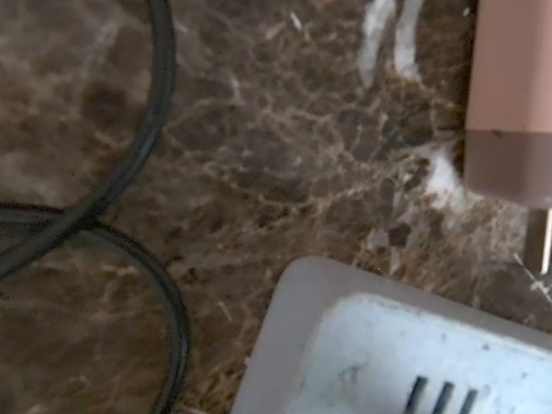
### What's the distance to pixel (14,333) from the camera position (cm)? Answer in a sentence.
From the viewpoint of this photo, pixel (14,333) is 9.0cm away.

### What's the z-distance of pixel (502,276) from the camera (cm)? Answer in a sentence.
In camera coordinates, pixel (502,276) has a depth of 11.8cm.

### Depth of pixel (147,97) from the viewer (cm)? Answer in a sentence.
Pixel (147,97) appears at a camera distance of 8.8cm.

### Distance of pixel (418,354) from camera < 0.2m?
Yep.

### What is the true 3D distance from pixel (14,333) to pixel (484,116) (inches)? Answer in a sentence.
Measured in 3D, the distance from pixel (14,333) to pixel (484,116) is 3.8in.

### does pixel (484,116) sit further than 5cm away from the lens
Yep.

